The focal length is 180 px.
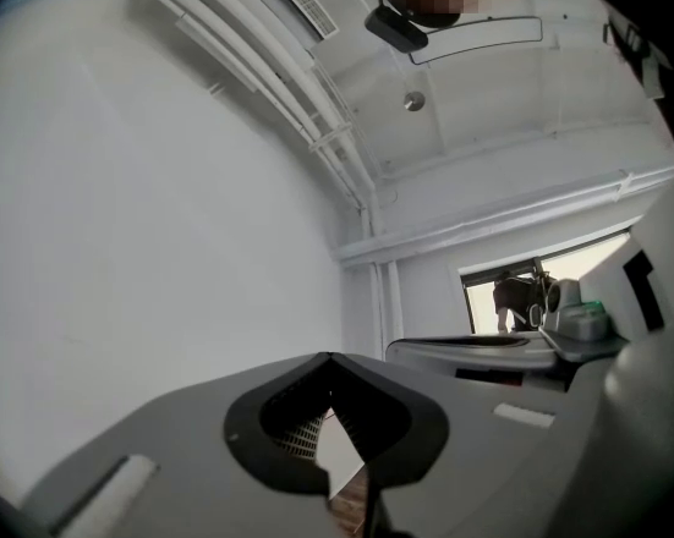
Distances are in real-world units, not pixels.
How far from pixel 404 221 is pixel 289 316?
1.574 metres

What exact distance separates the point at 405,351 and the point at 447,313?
1.841 m

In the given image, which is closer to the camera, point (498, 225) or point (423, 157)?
point (498, 225)

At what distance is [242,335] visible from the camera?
0.849 meters

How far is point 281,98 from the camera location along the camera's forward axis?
3.257 ft

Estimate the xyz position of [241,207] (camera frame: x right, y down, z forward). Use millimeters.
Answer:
(-566, -366, 977)

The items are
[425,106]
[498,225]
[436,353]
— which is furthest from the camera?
[425,106]

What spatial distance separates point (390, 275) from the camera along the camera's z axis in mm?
1812

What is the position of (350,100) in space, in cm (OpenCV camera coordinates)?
(15.3, -167.9, 143.4)

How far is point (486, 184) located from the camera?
1.668 metres

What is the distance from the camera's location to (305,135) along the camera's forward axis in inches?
51.25

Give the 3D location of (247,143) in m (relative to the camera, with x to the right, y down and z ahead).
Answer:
(-0.636, -0.901, 1.070)

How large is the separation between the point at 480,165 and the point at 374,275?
1916mm

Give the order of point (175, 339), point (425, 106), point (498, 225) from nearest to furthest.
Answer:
point (175, 339) < point (498, 225) < point (425, 106)

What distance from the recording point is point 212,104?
0.797 metres

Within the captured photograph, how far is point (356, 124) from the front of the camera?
5.044 ft

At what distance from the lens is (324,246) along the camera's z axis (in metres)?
1.777

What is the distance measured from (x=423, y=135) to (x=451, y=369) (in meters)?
2.601

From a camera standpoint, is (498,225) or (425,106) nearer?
(498,225)

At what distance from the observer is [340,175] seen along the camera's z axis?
68.14 inches

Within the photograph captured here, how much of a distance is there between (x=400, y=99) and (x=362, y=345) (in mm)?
2639

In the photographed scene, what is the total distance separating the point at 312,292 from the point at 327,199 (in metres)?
1.146

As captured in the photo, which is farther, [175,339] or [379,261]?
[379,261]
